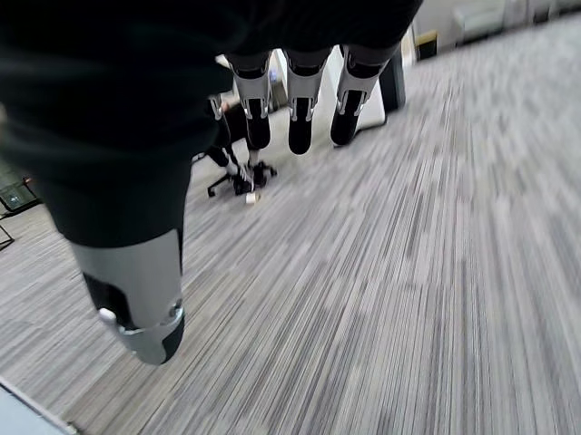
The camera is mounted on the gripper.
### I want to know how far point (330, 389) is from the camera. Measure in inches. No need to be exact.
about 23 in

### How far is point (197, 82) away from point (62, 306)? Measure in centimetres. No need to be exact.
about 161 cm

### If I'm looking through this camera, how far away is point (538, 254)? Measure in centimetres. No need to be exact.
about 75 cm

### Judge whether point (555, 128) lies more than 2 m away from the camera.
no

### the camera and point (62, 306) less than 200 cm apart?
yes

